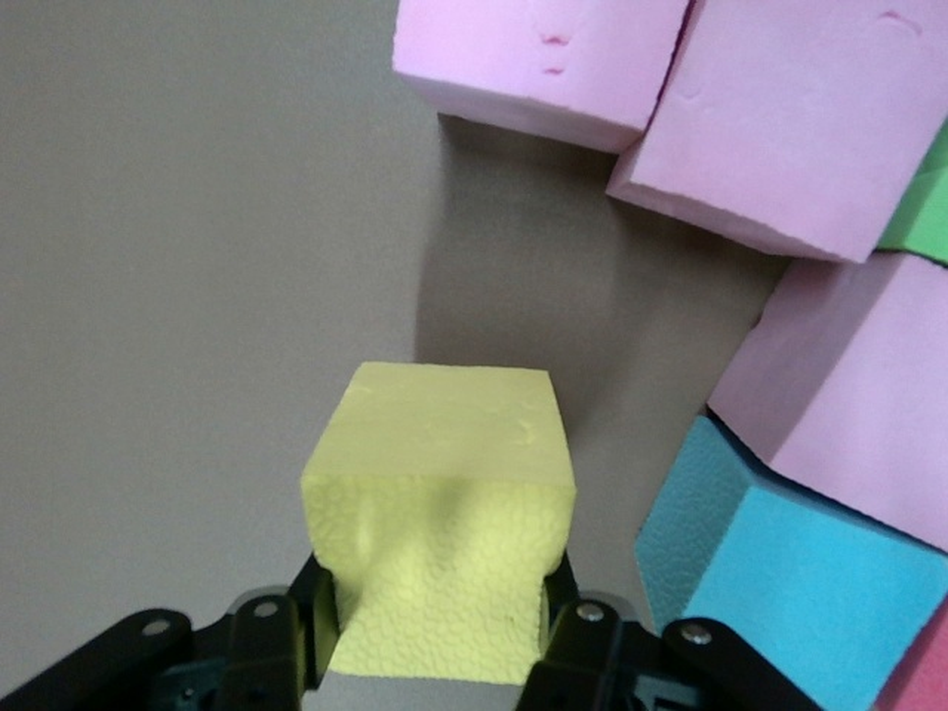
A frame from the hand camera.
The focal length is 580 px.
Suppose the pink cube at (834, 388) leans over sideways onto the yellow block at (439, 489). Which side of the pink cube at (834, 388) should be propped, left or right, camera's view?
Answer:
Left.
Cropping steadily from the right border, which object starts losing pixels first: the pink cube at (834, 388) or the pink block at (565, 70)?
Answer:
The pink cube.
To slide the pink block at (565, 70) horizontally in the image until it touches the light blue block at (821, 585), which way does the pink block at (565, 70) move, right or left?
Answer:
Right.
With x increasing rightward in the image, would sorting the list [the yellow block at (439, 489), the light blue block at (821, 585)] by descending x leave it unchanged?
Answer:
No.
